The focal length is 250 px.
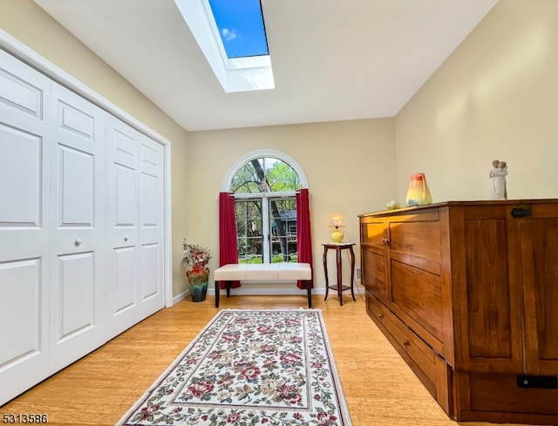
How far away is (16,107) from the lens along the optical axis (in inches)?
63.5

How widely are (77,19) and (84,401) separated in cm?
264

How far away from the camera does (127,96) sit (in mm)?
2660

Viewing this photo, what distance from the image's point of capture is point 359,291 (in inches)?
147

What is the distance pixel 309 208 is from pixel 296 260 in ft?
2.86

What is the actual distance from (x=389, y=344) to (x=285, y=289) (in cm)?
190

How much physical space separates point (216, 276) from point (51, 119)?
7.48ft

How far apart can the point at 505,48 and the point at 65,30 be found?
10.8ft

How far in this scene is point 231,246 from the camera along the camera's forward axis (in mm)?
3883

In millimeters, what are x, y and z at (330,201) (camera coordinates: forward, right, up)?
(3855, 801, 175)

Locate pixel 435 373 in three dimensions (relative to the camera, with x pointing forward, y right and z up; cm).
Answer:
(148, 93, -95)

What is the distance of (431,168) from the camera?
2.86m

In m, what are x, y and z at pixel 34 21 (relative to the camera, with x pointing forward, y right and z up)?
(1.72, -1.69, 1.32)

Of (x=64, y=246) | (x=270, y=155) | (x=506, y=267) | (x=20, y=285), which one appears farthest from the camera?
(x=270, y=155)

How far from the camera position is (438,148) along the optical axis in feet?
8.87

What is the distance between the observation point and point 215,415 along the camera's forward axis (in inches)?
54.6

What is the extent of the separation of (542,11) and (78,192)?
136 inches

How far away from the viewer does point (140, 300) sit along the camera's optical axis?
2.83 meters

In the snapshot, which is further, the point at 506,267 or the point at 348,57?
the point at 348,57

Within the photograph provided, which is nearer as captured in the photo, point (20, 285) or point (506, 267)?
point (506, 267)

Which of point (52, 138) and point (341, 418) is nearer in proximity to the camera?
point (341, 418)

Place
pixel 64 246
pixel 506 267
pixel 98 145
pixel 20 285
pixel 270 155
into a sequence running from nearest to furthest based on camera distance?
pixel 506 267
pixel 20 285
pixel 64 246
pixel 98 145
pixel 270 155

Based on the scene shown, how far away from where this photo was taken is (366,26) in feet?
6.62
